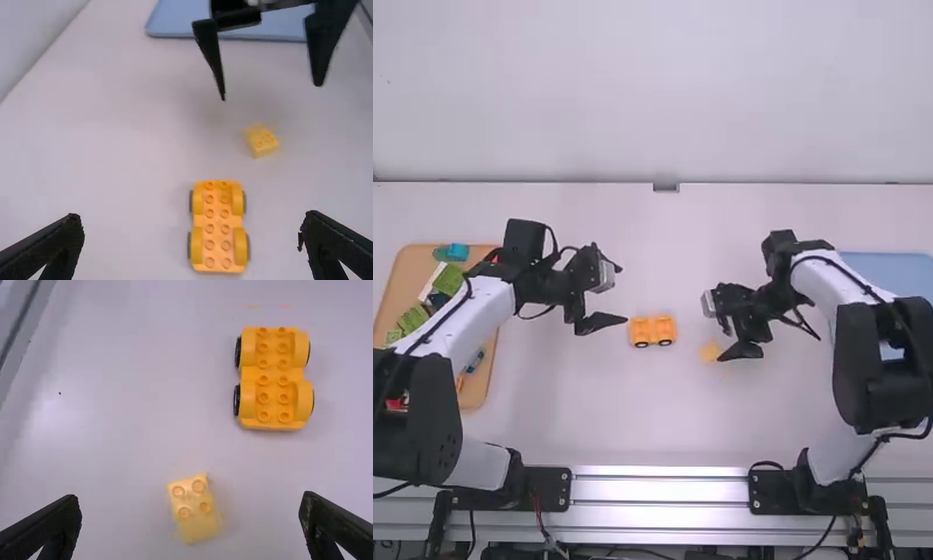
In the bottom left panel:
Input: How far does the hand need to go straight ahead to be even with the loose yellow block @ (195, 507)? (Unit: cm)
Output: 5.4 cm or so.
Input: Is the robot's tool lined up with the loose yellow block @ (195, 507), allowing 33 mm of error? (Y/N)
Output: N.
